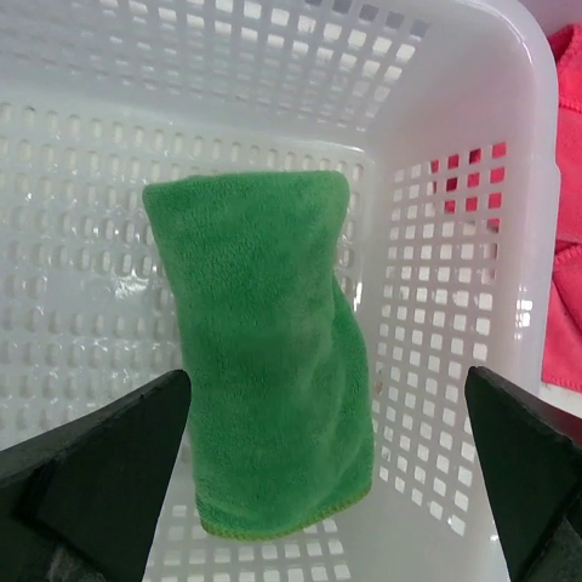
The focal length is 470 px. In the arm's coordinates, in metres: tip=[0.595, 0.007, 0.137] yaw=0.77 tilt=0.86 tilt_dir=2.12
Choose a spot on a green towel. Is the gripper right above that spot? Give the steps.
Green towel: at (269, 332)
Where the gripper would land: (304, 352)
Offset right in the picture ≈ -0.015 m
Offset up in the picture ≈ 0.009 m
Picture right, in the arm's axes = (cos(yaw), sin(yaw)) = (cos(0.77), sin(0.77)) = (0.718, 0.696)
Picture up, in the arm's axes = (-sin(yaw), cos(yaw)) = (-0.696, 0.718)
Move = offset right * picture right + offset up * picture up = -0.015 * (0.718, 0.696) + 0.009 * (-0.696, 0.718) = (-0.017, -0.004) m
New position = tip + move = (0.595, 0.007) + (-0.017, -0.004) = (0.578, 0.003) m
Length of the move = sqrt((-0.017)^2 + (-0.004)^2) = 0.017 m
Lined up (within 0.02 m)? 0.017 < 0.02, so yes
